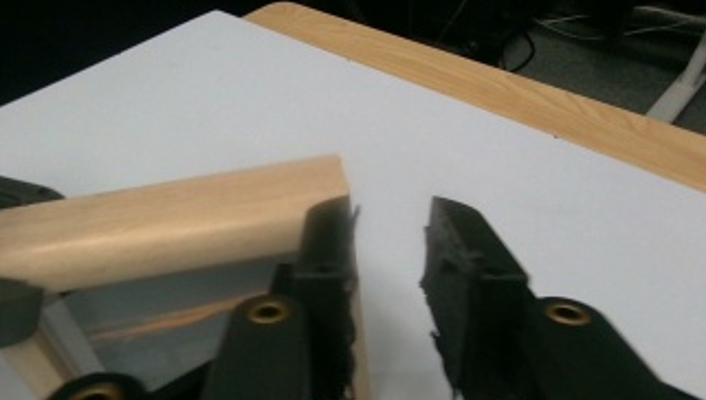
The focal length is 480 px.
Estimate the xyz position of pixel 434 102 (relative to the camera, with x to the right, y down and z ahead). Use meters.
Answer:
(0.066, -0.079, 0.394)

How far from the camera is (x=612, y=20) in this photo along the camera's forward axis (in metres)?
1.57

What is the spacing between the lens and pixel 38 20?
76.4 centimetres

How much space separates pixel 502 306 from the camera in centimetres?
7.5

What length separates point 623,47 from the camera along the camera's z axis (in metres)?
1.66

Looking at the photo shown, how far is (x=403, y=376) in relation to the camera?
0.23m

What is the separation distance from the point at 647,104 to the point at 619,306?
1411 mm

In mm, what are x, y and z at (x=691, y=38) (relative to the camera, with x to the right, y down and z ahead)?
(1158, -552, 1672)

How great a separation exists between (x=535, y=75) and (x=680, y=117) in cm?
42.3

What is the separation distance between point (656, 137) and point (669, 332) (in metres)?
0.20

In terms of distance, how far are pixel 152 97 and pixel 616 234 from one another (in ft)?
1.23

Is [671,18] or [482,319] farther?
[671,18]

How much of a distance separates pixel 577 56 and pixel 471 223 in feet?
5.78

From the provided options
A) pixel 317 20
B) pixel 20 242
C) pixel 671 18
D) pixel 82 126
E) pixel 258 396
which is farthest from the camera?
pixel 671 18

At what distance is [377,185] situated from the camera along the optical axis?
32.5cm

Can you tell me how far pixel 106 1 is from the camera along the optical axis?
2.784 feet

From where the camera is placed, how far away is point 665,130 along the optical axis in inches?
15.27

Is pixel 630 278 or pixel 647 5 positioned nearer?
pixel 630 278

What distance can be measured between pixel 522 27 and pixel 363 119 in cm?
153.6

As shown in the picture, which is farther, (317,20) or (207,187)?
(317,20)

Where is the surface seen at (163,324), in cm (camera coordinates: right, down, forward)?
(-6.5, 4.2, 16.0)

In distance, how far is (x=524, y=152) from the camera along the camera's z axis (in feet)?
1.13

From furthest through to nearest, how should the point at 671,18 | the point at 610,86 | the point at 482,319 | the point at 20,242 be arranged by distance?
the point at 671,18 → the point at 610,86 → the point at 20,242 → the point at 482,319
